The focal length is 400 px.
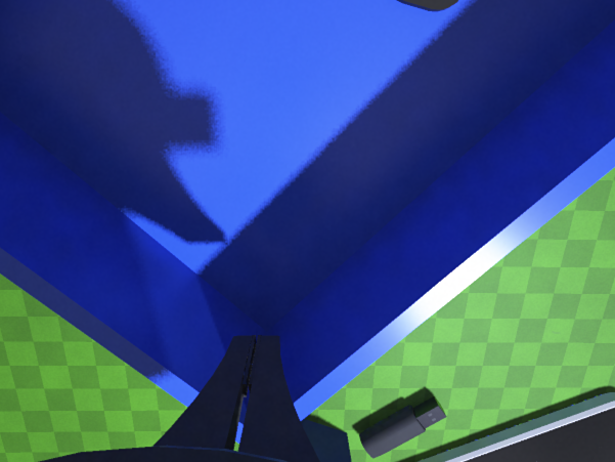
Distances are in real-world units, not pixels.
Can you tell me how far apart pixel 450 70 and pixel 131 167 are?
0.121 m

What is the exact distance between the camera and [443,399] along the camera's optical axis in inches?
7.63

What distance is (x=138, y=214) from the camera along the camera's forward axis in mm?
154

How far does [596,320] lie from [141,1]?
8.84 inches

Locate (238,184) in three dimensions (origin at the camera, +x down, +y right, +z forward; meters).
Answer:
(-0.018, -0.026, 0.152)

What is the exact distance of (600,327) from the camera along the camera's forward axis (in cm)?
18.3

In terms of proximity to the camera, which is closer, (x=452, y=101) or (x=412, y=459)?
(x=452, y=101)

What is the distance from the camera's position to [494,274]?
0.172 metres

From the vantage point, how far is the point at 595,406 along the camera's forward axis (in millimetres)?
191

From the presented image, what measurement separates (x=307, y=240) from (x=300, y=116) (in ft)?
0.158

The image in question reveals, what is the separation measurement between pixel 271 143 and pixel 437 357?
122 mm

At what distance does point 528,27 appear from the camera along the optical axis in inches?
5.41

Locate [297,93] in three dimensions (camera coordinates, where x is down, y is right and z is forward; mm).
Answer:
(-49, -4, 142)

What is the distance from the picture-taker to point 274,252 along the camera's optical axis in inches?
6.37

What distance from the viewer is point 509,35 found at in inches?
5.43

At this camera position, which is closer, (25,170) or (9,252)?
(9,252)

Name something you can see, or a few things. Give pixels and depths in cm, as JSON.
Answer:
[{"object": "block", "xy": [330, 447], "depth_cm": 18.5}, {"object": "plug", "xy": [401, 427], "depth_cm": 18.6}]
